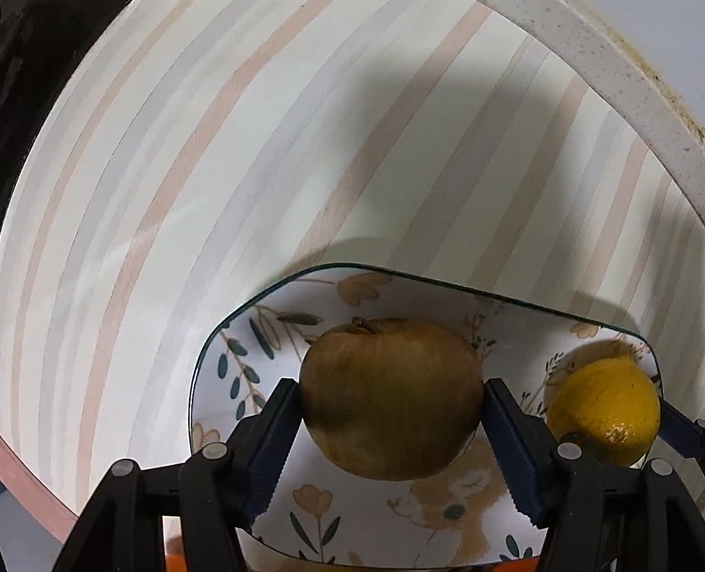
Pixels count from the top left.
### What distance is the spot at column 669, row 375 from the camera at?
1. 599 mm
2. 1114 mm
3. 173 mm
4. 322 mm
3.

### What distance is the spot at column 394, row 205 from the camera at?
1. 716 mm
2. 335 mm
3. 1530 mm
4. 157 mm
4.

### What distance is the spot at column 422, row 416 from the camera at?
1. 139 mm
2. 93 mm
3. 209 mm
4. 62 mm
2.

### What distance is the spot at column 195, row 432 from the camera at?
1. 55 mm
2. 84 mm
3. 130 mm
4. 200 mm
3.

